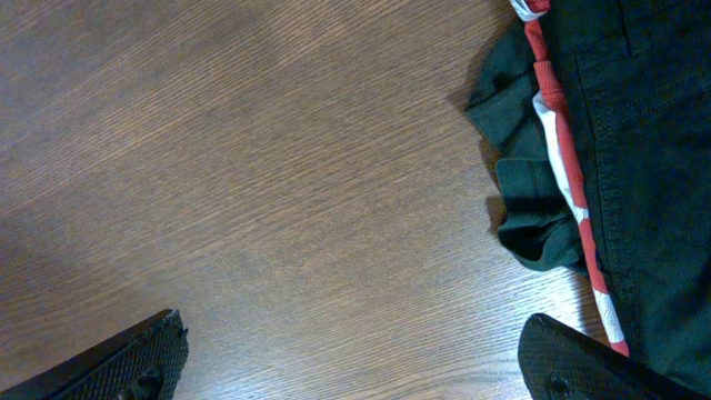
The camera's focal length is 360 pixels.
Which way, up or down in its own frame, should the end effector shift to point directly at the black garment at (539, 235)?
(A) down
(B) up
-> A
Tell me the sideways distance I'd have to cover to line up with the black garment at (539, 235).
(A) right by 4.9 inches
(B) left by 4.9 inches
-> A
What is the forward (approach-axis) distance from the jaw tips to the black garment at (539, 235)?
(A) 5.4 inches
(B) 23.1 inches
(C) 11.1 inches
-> A
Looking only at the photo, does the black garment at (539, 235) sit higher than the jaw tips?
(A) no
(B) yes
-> B
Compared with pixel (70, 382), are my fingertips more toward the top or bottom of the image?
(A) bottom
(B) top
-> B
